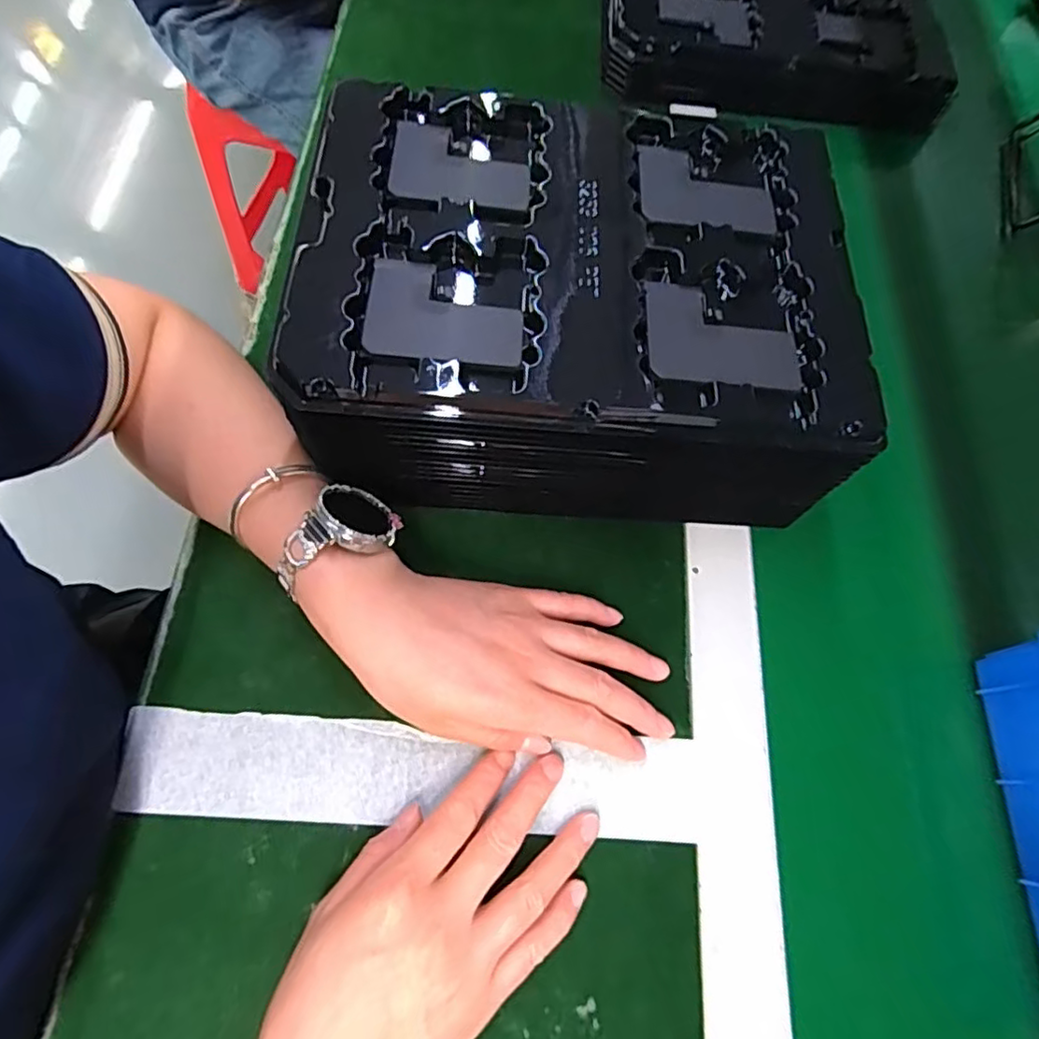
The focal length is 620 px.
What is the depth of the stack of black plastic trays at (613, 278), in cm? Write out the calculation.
Endpoints: (272, 336), (869, 336)
Actual size ≈ 35.2 cm
Apparent size = 869 - 272 = 597 px
Depth = focal length × actual size / apparent size = 620 × 35.2 / 597 = 36.6 cm
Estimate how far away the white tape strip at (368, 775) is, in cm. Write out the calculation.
Endpoints: (126, 758), (677, 789)
Actual size ≈ 28.8 cm
Apparent size = √((677 - 126)² + (789 - 758)²) = 552 px
Depth = focal length × actual size / apparent size = 620 × 28.8 / 552 = 32.3 cm
